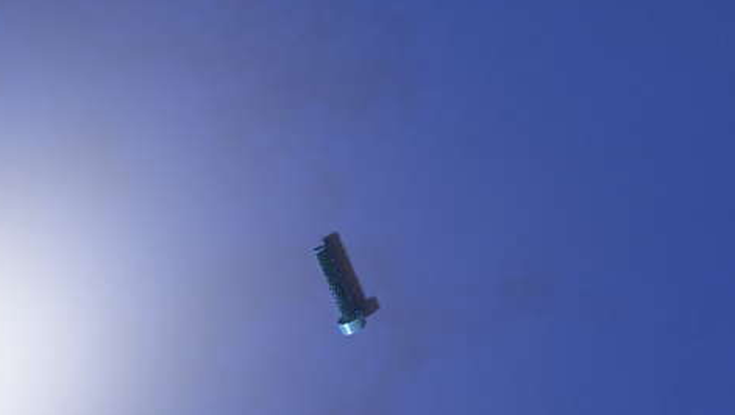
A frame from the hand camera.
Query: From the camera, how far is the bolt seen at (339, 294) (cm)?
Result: approx. 21.0 cm
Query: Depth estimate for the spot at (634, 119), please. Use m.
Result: approx. 0.199 m
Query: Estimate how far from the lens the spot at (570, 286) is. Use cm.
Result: approx. 21.1 cm
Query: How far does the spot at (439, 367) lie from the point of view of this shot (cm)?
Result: approx. 21.9 cm
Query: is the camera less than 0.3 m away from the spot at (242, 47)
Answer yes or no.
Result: yes
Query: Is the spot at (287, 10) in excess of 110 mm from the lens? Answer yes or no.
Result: yes
